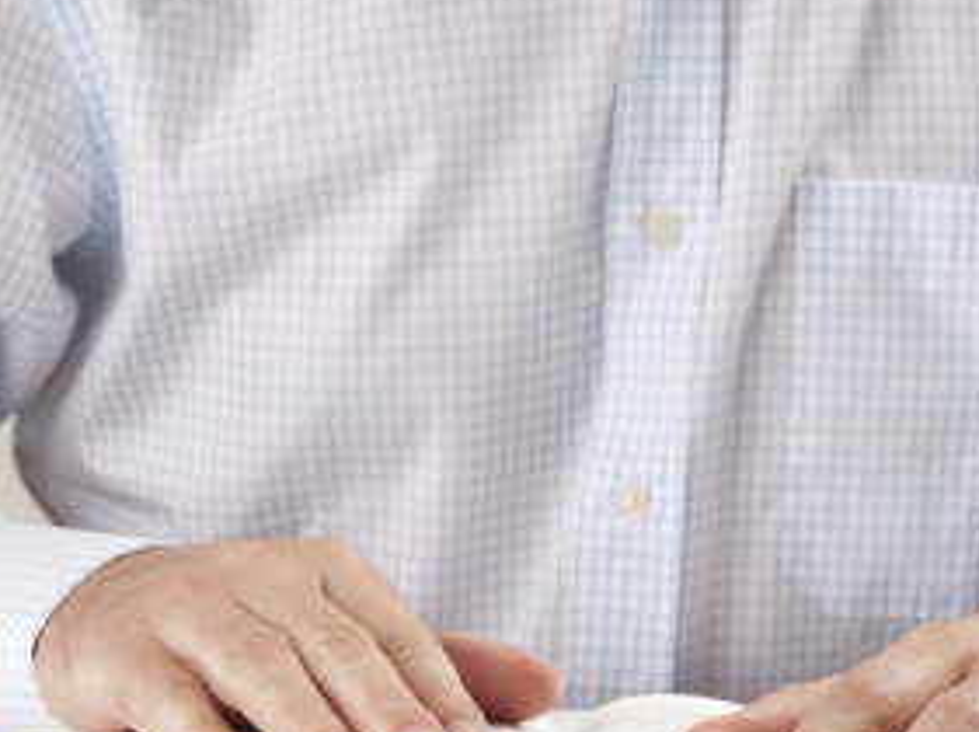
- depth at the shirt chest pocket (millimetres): 1148
